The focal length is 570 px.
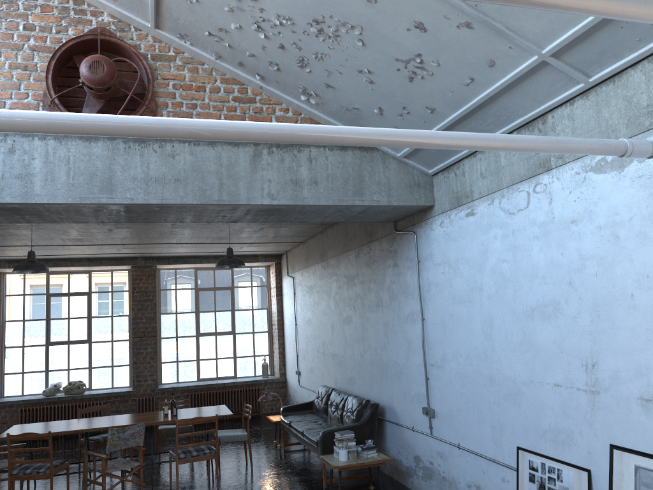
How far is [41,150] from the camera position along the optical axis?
5352 millimetres

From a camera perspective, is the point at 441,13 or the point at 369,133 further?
the point at 441,13

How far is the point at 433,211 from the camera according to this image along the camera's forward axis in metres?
6.51

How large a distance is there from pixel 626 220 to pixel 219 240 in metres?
8.63

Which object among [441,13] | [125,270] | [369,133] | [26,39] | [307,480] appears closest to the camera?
[369,133]

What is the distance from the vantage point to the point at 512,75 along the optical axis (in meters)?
4.33

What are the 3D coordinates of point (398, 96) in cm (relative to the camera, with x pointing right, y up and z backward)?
(67, 138, -526)

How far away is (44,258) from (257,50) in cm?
934

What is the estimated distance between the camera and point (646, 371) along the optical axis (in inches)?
146

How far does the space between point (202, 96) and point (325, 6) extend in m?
2.04

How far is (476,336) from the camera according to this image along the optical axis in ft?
18.6

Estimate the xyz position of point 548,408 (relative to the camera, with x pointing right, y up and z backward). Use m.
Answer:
(1.83, -1.35, -4.66)

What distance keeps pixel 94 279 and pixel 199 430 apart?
464cm

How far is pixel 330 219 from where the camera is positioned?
704 cm

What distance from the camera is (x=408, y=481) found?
7.27 meters

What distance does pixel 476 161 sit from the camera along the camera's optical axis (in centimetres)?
564

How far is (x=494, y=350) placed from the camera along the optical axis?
539 centimetres

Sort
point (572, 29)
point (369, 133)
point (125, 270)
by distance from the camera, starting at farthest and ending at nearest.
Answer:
point (125, 270)
point (572, 29)
point (369, 133)

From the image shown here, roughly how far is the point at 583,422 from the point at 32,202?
5.09 meters

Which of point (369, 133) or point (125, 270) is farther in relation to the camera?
point (125, 270)

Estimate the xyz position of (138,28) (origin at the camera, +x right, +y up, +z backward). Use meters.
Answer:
(-1.96, 2.25, -5.89)

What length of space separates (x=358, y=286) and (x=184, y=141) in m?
4.11

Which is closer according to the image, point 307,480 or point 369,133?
point 369,133
